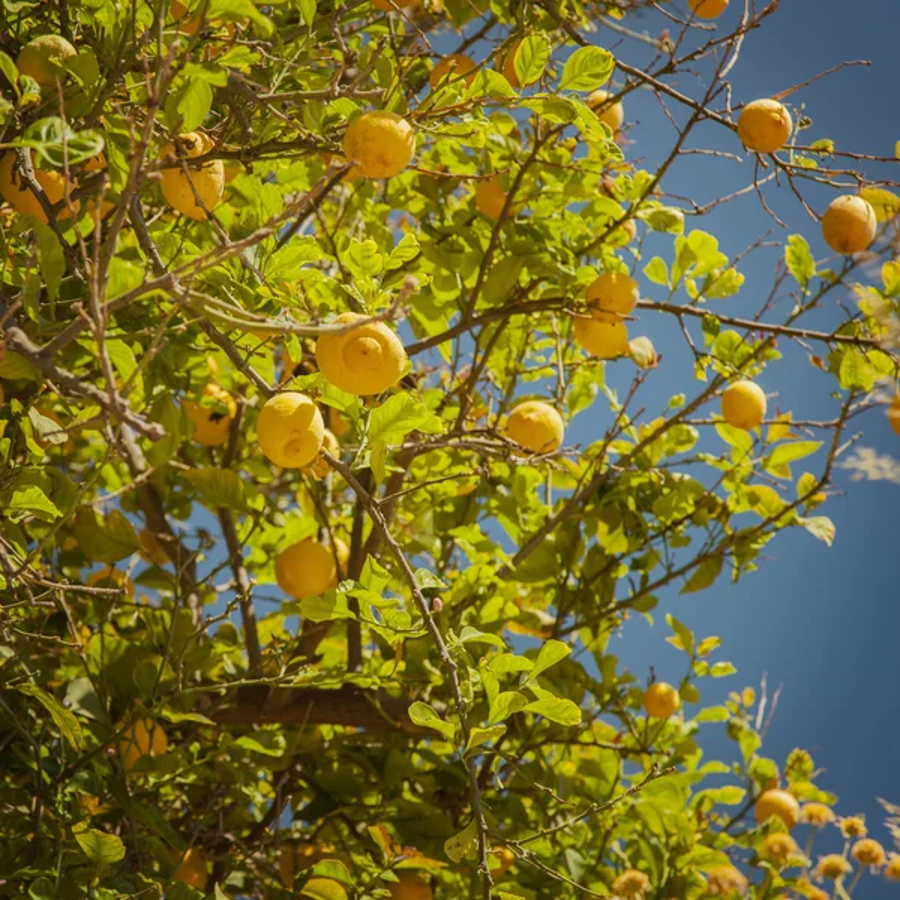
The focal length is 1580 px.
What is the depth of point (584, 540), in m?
1.784
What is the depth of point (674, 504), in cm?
171.1
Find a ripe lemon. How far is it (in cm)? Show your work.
Position in the image: (360, 357)
Opposite edges: (315, 348), (405, 365)
Size in pixels = sqrt((405 - 315)^2 + (365 - 348)^2) = 92 px
Physical size ≈ 7.0 cm
Distance = focal length * physical size / size in pixels = 1580 * 7.0 / 92 = 120.2 cm
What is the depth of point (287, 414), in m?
1.176
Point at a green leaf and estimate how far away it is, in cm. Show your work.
Position in the image: (224, 489)
Opposite edges: (185, 473), (260, 504)
Size in pixels = sqrt((260 - 185)^2 + (504 - 473)^2) = 81 px
Physical size ≈ 7.2 cm
Distance = focal length * physical size / size in pixels = 1580 * 7.2 / 81 = 140.4 cm
